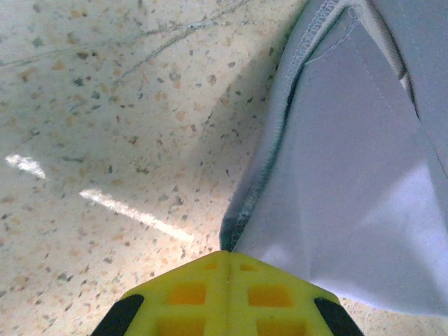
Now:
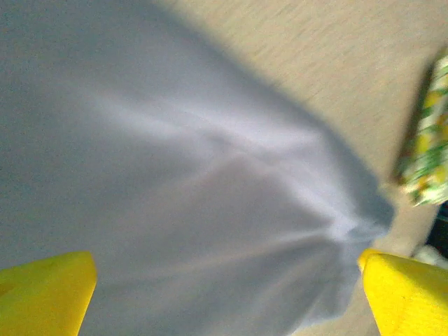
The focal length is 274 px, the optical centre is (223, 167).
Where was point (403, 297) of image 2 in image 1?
on the gripper
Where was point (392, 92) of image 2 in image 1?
out of view
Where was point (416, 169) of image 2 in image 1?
out of view
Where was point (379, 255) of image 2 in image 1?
on the gripper
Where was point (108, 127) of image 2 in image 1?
out of view
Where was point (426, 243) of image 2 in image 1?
out of view
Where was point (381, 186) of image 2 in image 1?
out of view
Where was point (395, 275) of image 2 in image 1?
on the gripper
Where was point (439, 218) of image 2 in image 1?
out of view
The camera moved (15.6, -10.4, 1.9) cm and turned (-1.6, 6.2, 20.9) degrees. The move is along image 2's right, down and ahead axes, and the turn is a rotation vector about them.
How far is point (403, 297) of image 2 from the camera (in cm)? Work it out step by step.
Match in image 1: it moves with the camera, so can't triangulate
Estimated depth ≈ 7.4 cm
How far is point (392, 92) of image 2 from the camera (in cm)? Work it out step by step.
Match in image 1: out of view, so can't triangulate
Estimated depth ≈ 31.5 cm
